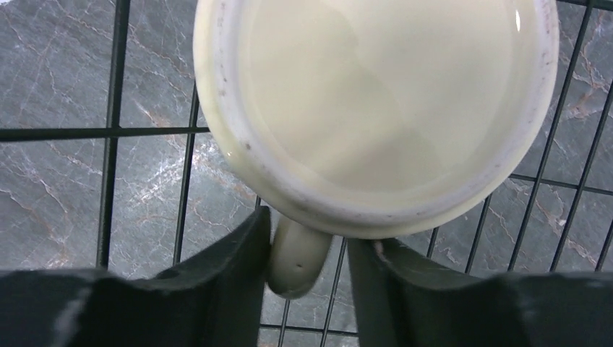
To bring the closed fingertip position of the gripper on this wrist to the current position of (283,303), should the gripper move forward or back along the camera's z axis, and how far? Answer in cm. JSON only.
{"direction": "forward", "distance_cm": 6.2}

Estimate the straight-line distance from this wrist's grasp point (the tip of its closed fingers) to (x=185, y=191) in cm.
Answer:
9.1

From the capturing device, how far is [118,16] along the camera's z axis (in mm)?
178

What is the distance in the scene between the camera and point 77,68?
182mm

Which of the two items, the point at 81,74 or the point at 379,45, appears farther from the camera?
the point at 81,74

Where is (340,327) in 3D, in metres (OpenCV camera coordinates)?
(0.020, 0.106, 0.216)

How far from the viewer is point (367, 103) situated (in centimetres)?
8.9

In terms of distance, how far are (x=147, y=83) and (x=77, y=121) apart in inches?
1.94

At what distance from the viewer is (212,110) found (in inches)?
3.36

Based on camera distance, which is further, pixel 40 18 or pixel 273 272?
pixel 40 18

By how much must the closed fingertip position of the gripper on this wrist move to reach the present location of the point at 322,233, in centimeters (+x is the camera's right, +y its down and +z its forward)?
(0.6, 0.2, -4.2)

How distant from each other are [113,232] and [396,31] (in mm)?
204

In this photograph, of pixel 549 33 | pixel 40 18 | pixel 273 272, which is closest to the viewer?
pixel 549 33

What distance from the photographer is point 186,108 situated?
7.41 inches

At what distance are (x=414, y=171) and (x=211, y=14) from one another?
71 mm

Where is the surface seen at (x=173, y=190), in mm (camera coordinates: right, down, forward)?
(-87, 10, 196)

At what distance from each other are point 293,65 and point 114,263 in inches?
7.54

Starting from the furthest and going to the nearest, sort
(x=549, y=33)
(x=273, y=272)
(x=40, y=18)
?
(x=40, y=18) → (x=273, y=272) → (x=549, y=33)

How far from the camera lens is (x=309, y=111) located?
0.089 meters

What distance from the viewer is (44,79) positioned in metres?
0.183

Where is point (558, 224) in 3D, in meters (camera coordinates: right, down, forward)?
(0.167, 0.034, 0.209)

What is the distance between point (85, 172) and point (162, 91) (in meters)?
0.071

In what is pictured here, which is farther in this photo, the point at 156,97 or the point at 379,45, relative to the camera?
the point at 156,97

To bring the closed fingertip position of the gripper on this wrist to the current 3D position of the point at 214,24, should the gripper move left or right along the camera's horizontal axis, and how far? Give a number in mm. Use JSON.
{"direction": "left", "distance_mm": 24}

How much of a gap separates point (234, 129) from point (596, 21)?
23.4 cm

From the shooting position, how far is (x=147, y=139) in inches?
7.50

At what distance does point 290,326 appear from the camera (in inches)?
8.43
